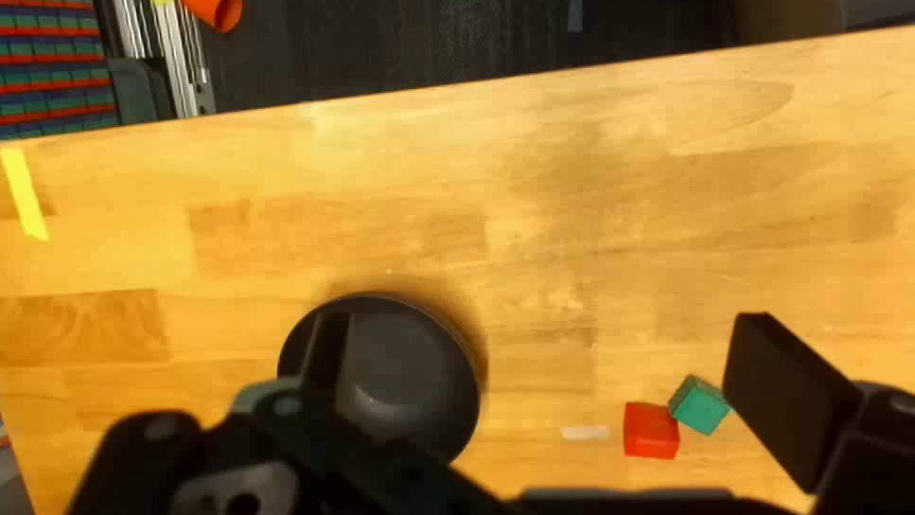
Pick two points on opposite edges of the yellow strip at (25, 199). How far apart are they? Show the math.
Actual span ~ 8.8 cm
Opposite edges: (9, 149), (38, 237)
Apparent span = sqrt((38 - 9)**2 + (237 - 149)**2) = 93 px
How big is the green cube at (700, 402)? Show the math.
Actual span ~ 3.8 cm
Opposite edges: (687, 424), (712, 385)
Apparent span = sqrt((712 - 687)**2 + (424 - 385)**2) = 46 px
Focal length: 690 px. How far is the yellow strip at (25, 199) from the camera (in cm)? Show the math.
Depth = focal length * actual span / apparent span = 690 * 8.8 / 93 = 65.3 cm
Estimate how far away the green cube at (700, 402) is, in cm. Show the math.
Depth = focal length * actual span / apparent span = 690 * 3.8 / 46 = 57.0 cm
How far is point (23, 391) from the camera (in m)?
0.764
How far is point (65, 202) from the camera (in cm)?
67.3
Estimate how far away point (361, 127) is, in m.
0.579
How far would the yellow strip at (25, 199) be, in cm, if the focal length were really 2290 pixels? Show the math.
Depth = focal length * actual span / apparent span = 2290 * 8.8 / 93 = 216.7 cm
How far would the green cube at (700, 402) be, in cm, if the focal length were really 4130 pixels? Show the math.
Depth = focal length * actual span / apparent span = 4130 * 3.8 / 46 = 341.2 cm
